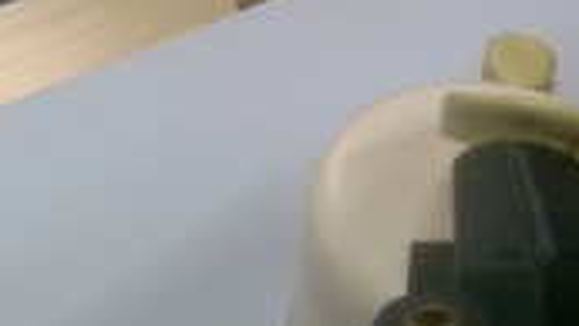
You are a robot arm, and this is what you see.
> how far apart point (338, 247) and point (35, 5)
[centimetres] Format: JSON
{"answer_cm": 34}
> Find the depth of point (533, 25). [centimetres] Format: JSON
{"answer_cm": 39}
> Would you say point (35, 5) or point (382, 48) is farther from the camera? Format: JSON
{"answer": "point (35, 5)"}
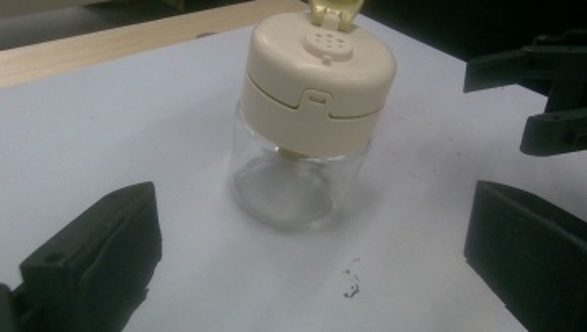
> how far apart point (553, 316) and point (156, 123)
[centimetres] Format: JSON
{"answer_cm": 28}
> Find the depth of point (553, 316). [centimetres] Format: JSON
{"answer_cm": 7}
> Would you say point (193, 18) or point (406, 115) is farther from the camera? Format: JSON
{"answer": "point (193, 18)"}
